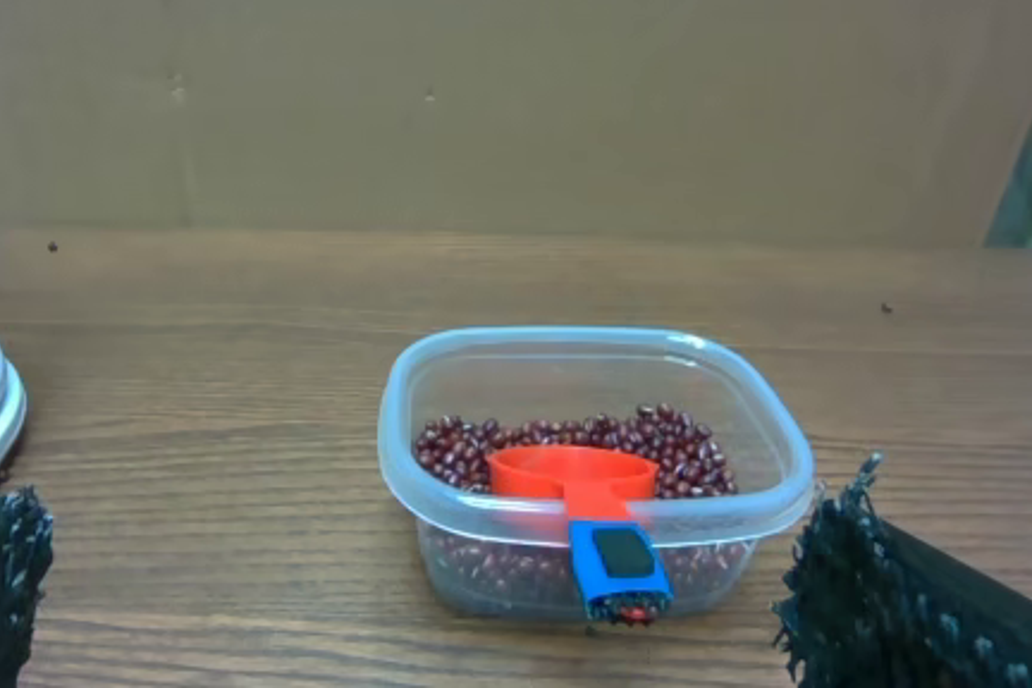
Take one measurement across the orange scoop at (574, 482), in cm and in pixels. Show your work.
True size ≈ 5.9 cm
Opposite edges: (491, 474), (653, 490)
Size in pixels = √((653 − 491)² + (490 − 474)²) = 163 px
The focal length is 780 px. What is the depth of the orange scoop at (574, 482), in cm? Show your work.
Depth = focal length × true size / size in pixels = 780 × 5.9 / 163 = 28.2 cm
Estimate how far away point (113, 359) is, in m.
0.451
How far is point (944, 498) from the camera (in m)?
0.366
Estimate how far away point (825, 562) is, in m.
0.094
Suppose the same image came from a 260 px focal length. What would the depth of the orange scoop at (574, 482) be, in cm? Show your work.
Depth = focal length × true size / size in pixels = 260 × 5.9 / 163 = 9.4 cm
